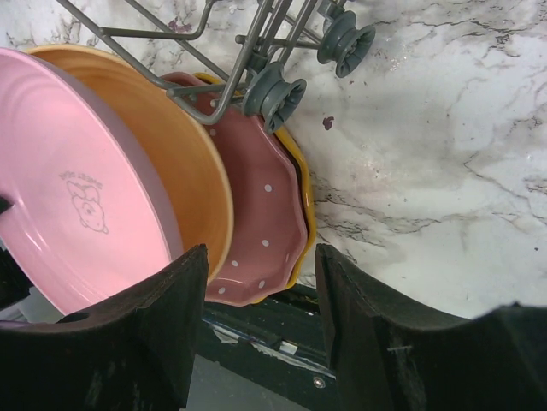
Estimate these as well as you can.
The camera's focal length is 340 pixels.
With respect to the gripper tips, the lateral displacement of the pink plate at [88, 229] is 12.9 cm to the left.
